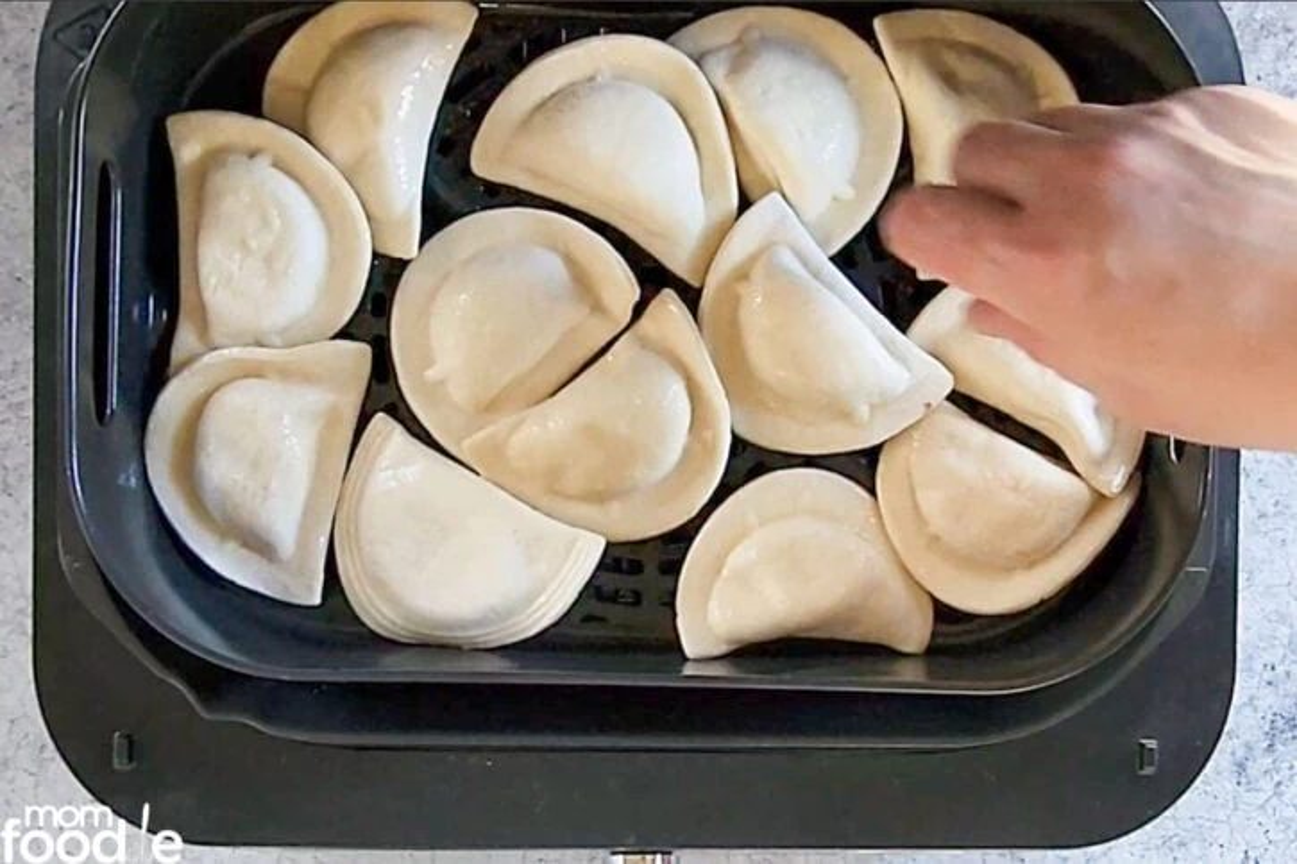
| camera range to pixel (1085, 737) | 72.3 cm. |
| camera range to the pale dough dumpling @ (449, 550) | 73.2 cm. |
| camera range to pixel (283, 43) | 75.0 cm. |
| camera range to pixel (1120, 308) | 58.4 cm. |
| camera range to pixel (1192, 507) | 69.2 cm. |
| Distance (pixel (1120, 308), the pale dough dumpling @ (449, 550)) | 22.4 cm. |
